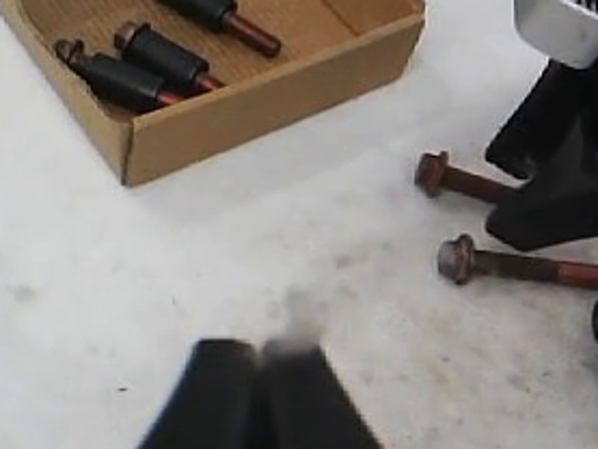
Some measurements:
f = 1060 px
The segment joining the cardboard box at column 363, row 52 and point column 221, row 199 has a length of 91 mm.
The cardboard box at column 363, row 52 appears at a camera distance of 463 mm.
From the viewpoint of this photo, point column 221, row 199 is 442 mm away.
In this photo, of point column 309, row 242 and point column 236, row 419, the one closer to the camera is point column 236, row 419.
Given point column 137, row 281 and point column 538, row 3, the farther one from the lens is point column 137, row 281.
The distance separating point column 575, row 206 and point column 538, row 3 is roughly 106 mm.
